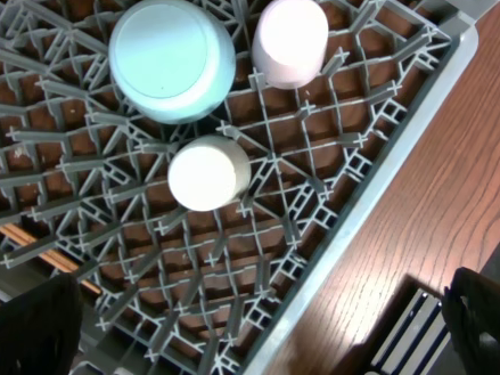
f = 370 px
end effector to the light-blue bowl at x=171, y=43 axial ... 26 cm.
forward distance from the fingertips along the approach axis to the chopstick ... 27 cm.
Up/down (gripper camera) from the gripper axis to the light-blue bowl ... Up.
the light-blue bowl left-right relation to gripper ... Left.
